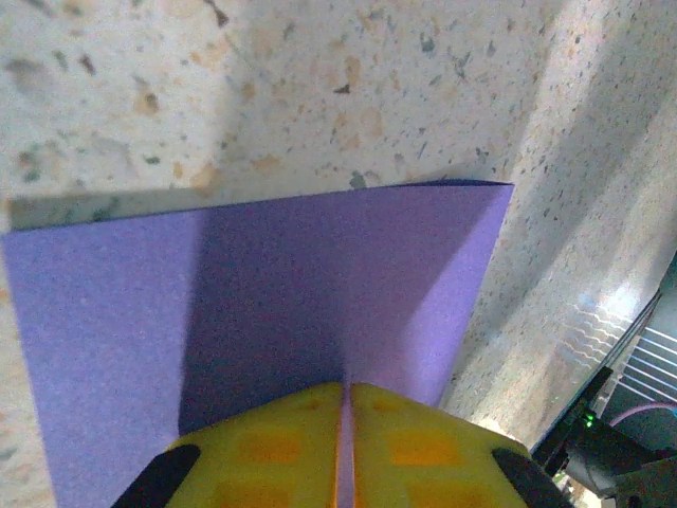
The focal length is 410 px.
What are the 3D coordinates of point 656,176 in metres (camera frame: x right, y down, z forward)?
(0.194, -0.047, 0.248)

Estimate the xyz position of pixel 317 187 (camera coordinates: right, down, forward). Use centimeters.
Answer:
(-0.3, -1.0, 6.6)

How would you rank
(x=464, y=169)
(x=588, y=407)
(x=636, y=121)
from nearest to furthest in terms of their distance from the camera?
(x=464, y=169), (x=636, y=121), (x=588, y=407)

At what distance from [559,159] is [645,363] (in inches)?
25.83

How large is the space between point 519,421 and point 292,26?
0.266 m

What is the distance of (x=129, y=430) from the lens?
0.058 m

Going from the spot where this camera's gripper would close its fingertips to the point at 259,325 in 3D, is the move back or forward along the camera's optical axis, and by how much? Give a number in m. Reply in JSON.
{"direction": "back", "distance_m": 0.026}

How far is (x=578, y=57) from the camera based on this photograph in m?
0.111

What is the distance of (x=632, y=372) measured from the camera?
2.079 ft

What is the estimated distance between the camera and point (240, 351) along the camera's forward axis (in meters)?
0.066

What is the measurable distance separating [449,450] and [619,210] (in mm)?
208

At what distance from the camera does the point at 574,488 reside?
0.438 m

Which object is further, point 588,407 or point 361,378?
point 588,407

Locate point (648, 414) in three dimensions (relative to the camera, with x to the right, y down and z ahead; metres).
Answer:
(0.472, 0.244, 0.619)

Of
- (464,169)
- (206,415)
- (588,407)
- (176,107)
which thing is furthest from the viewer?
(588,407)

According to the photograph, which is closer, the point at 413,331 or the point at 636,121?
the point at 413,331

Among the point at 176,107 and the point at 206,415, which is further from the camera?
the point at 206,415

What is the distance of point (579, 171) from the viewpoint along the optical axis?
0.148 meters

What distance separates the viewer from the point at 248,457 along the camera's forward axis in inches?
2.44

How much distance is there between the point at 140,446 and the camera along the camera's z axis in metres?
0.061

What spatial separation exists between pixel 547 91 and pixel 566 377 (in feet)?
0.883

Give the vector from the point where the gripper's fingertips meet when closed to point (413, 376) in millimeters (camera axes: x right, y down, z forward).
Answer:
(19, -1, 18)

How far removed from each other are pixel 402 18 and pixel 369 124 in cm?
1.7

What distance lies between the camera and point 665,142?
0.230 metres

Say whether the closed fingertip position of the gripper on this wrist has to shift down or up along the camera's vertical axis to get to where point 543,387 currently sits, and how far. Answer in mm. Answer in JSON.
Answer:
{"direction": "down", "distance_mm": 52}

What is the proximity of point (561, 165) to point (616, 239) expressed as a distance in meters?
0.139

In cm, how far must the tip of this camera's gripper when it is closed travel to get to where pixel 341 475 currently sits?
2.5
